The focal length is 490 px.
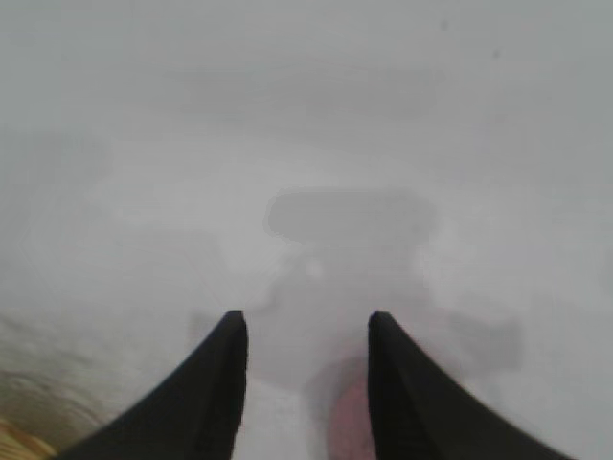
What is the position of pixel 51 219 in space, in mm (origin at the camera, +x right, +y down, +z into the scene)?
(-143, 0, 273)

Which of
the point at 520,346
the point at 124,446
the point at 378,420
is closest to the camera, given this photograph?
the point at 124,446

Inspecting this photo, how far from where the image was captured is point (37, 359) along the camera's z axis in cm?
27.0

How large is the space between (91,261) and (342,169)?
5.69 inches

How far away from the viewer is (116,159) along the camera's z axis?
26.9 cm

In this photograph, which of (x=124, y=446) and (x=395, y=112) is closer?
(x=124, y=446)

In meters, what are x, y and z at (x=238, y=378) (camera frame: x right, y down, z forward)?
(-0.015, 0.034, 0.106)

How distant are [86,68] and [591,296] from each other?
0.937ft

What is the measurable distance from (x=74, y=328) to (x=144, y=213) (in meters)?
0.073

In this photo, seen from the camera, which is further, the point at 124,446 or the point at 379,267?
the point at 379,267

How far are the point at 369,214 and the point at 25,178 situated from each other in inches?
7.54

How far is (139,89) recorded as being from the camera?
10.64 inches

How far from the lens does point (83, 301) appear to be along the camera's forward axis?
0.878 feet

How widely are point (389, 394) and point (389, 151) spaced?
0.166 metres

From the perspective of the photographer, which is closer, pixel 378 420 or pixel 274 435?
pixel 378 420

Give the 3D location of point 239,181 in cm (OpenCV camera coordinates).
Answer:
(-3.7, -2.0, 25.7)

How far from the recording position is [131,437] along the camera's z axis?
0.070 m

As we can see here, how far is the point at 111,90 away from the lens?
0.894 ft

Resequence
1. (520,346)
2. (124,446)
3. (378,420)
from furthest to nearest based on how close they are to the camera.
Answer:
(520,346) → (378,420) → (124,446)

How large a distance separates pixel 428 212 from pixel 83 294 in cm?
18.8

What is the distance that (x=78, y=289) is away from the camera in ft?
0.881

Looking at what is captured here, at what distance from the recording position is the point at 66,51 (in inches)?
11.01

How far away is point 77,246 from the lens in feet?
0.886
